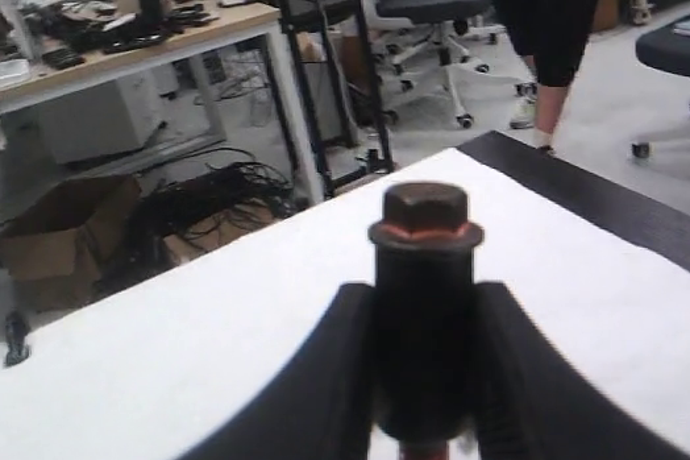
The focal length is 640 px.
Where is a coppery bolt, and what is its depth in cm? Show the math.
Location: (416, 207)
Edges: (383, 208), (468, 208)
Size in the image = 468 - 383 = 85 px
True size ≈ 1.4 cm
Distance from the camera = focal length · true size / size in the image = 640 · 1.4 / 85 = 10.5 cm
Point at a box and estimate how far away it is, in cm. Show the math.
Location: (57, 247)
Edges: (26, 307), (91, 177)
Size in the image = √((91 - 26)² + (307 - 177)²) = 145 px
True size ≈ 45.0 cm
Distance from the camera = focal length · true size / size in the image = 640 · 45.0 / 145 = 198.6 cm
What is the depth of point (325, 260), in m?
0.69
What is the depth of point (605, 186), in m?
0.73
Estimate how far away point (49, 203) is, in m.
2.12
